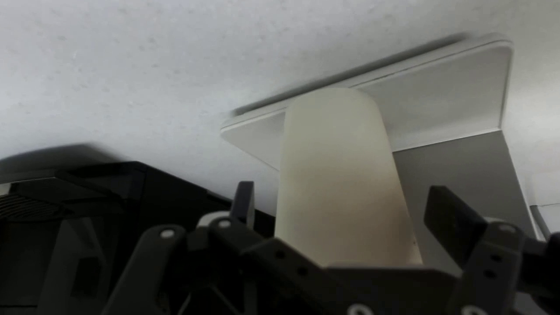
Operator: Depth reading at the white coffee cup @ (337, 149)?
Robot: 16.4 cm.
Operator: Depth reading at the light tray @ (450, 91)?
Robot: 18.5 cm.
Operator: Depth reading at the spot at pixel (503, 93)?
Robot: 19.0 cm.
